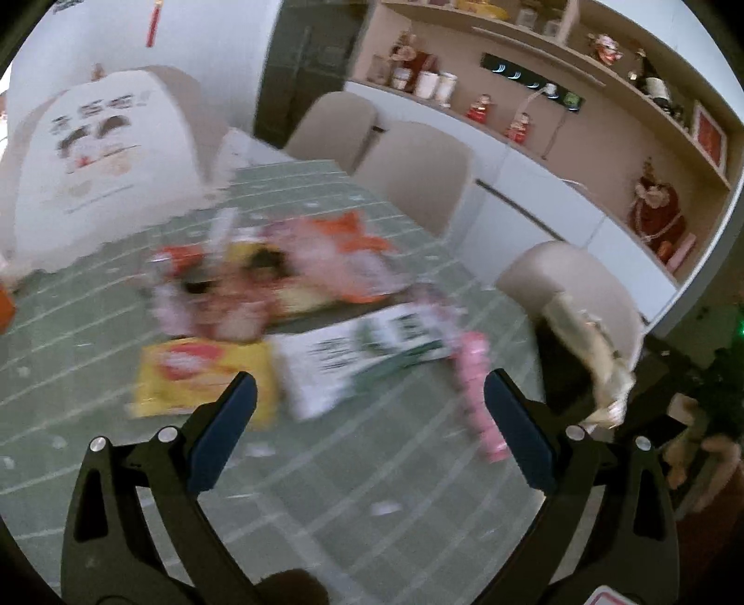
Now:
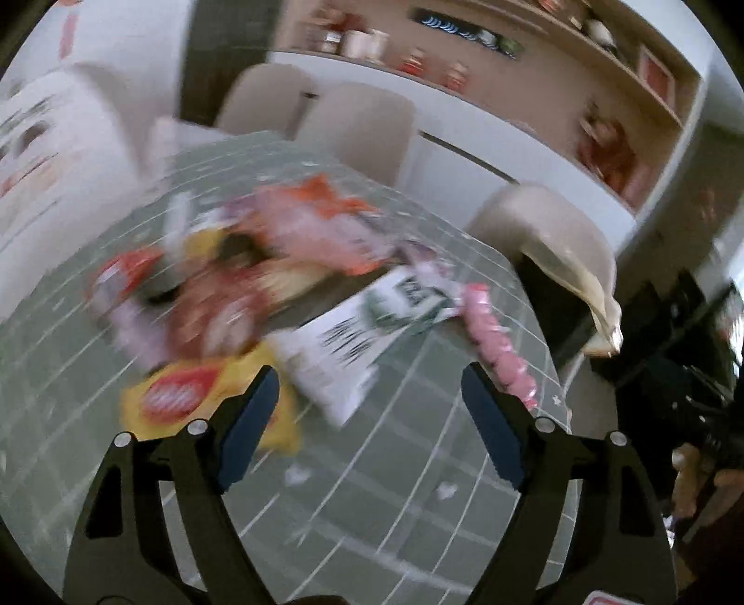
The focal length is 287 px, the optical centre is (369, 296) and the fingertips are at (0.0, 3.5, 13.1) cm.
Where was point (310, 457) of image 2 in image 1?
[272, 438]
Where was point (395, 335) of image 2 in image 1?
[377, 361]
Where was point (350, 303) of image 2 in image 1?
[346, 325]
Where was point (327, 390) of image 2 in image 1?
[303, 388]
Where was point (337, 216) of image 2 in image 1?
[357, 251]
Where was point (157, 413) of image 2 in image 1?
[167, 370]
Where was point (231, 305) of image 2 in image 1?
[248, 305]
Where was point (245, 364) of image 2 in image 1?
[246, 351]
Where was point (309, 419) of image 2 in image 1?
[284, 409]
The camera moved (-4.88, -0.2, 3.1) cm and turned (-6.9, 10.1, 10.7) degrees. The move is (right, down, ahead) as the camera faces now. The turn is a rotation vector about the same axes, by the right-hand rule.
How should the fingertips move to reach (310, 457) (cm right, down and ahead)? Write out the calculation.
Match in image 1: (272, 438)
Lens distortion: significant, but it mostly cancels in the depth
Corrected for the turn = (272, 438) rotated by (6.9, -10.1, -10.7) degrees = (245, 425)
Parallax in x = 245 - 310 = -65 px
Pixels from centre = 245 - 369 = -124 px
Depth = (focal length * move right - pixels from centre * move ahead) / parallax = (287 * (-4.88) - (-124) * 3.1) / (-65) = (-1400.56 - (-384.4)) / (-65) = -1016.16 / (-65) = 15.6 cm
Right of the camera ~ -3.7 cm
Down from the camera ~ 10.0 cm
Offset = (right, down, depth) - fingertips = (-3.7, 10.0, 15.6) - (0.0, 3.5, 13.1) = (-3.7, 6.5, 2.5) cm
Between the fingers? no
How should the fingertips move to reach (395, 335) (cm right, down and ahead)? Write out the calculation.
Match in image 1: (377, 361)
Lens distortion: small
Corrected for the turn = (377, 361) rotated by (6.9, -10.1, -10.7) degrees = (335, 328)
Parallax in x = 335 - 395 = -60 px
Pixels from centre = 335 - 369 = -34 px
Depth = (focal length * move right - pixels from centre * move ahead) / parallax = (287 * (-4.88) - (-34) * 3.1) / (-60) = (-1400.56 - (-105.4)) / (-60) = -1295.16 / (-60) = 21.6 cm
Right of the camera = (x - centre x) * depth / focal length = (395 - 369) * 21.6 / 287 = 2.0 cm
Down from the camera = (y - centre y) * depth / focal length = (335 - 296) * 21.6 / 287 = 2.9 cm
Offset = (right, down, depth) - fingertips = (2.0, 2.9, 21.6) - (0.0, 3.5, 13.1) = (2.0, -0.6, 8.5) cm
Between the fingers? no
